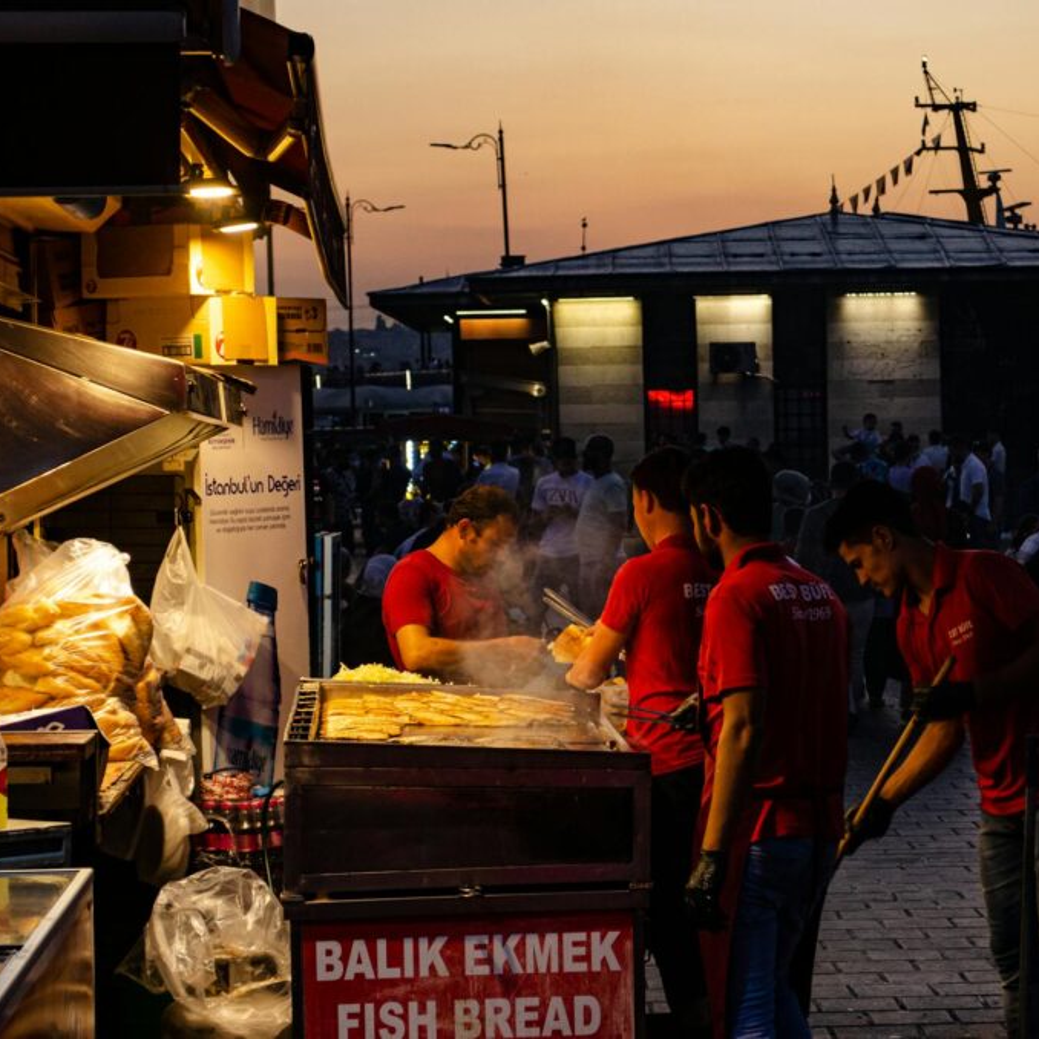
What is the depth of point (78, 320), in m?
11.195
